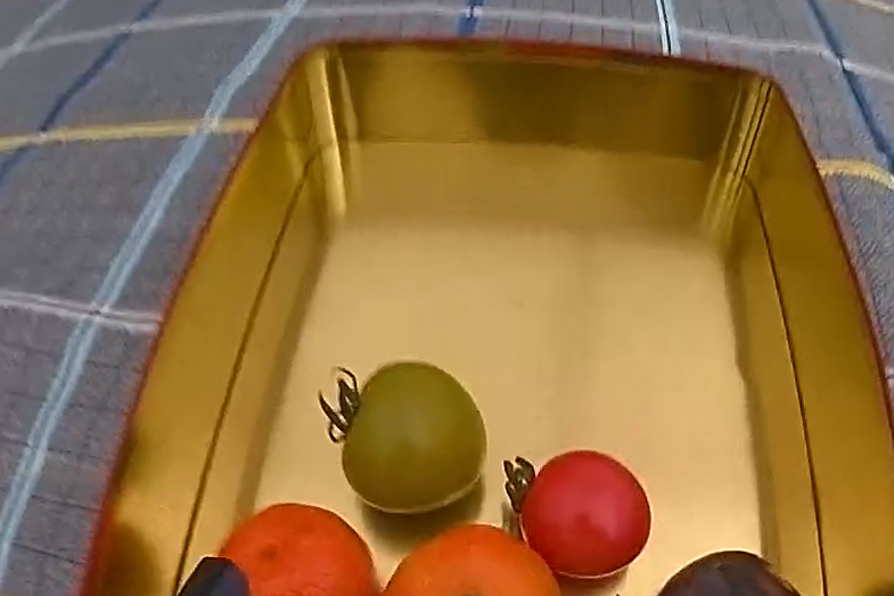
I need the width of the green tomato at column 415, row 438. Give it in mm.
36 mm.

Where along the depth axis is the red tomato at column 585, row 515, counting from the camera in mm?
158 mm.

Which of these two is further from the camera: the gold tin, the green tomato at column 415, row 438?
The gold tin.

